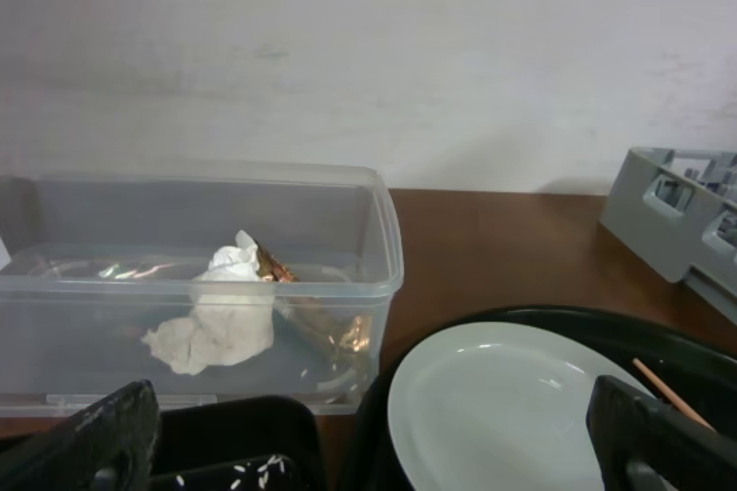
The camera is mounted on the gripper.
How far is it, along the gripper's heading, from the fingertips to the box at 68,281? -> about 125mm
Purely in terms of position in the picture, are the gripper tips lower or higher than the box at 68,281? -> lower
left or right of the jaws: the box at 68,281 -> left
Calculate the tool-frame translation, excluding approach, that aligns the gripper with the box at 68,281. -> left 160mm / down 44mm
